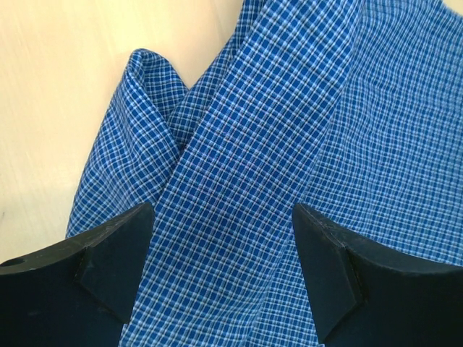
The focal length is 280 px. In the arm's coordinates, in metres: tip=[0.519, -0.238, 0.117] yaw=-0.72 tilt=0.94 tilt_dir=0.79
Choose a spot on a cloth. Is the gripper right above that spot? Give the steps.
Cloth: at (327, 105)
Spot straight below the gripper: (220, 205)
Gap right in the image: about 0.070 m
Gap up in the image: about 0.066 m
Image right, in the arm's axes = (cos(yaw), sin(yaw)) = (cos(-0.72), sin(-0.72)) = (0.752, -0.659)
Image up, in the arm's axes = (-sin(yaw), cos(yaw)) = (0.659, 0.752)
Move = gap right * image right + gap up * image up = 0.070 * (0.752, -0.659) + 0.066 * (0.659, 0.752) = (0.096, 0.004) m
Goal = tip + move = (0.519, -0.238) + (0.096, 0.004) = (0.615, -0.234) m
Distance to move = sqrt(0.096^2 + 0.004^2) = 0.096 m
Lined up (within 0.02 m)? 0.096 >= 0.02, so no
